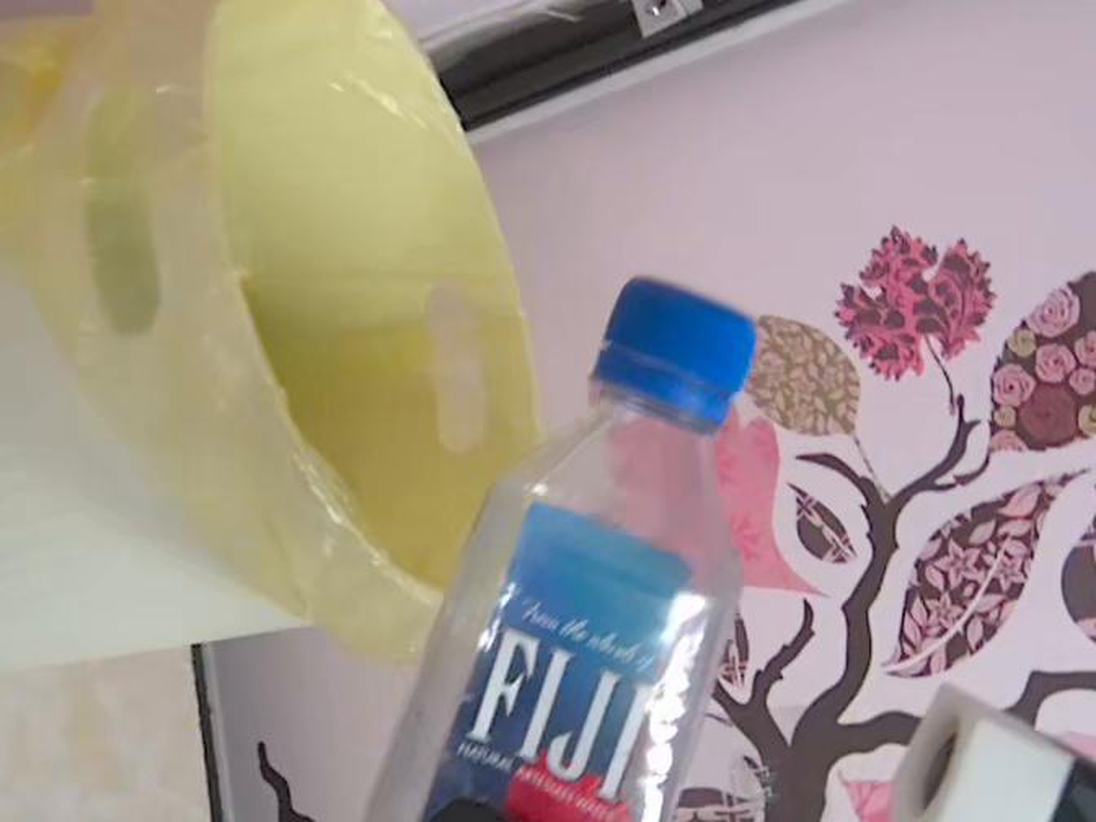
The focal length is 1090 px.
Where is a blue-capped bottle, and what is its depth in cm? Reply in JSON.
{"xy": [587, 609], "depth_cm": 21.3}
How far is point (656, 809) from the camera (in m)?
0.218
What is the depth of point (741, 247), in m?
0.684
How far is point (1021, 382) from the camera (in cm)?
61.4
